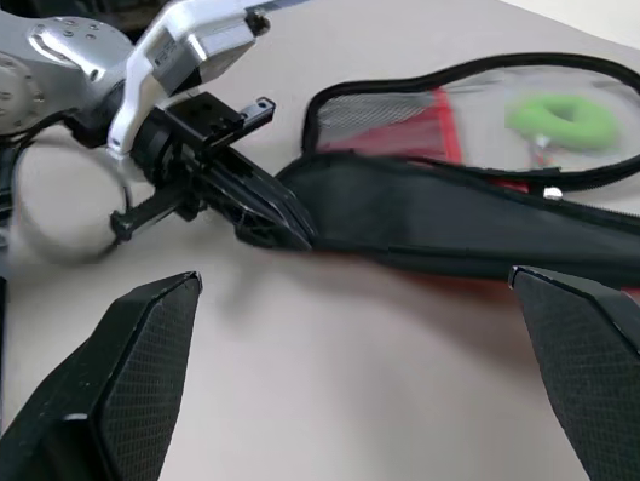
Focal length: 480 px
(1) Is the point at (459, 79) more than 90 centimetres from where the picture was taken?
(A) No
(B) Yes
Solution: (A)
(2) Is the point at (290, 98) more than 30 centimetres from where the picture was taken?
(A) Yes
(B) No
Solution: (A)
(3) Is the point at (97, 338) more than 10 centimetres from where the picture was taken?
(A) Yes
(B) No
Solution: (B)
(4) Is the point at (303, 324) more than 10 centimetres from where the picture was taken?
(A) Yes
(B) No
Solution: (A)
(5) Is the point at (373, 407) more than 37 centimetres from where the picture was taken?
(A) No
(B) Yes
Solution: (A)
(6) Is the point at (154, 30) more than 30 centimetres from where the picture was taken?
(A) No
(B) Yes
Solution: (A)
